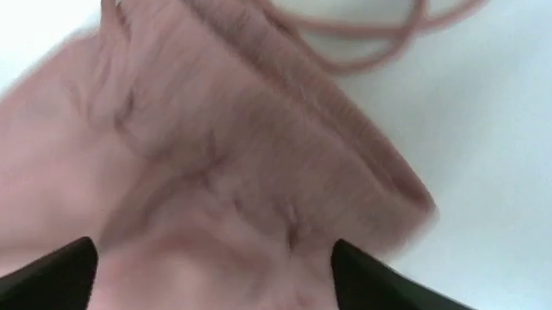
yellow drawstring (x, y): Not in the image
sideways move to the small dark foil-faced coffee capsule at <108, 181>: Not in view
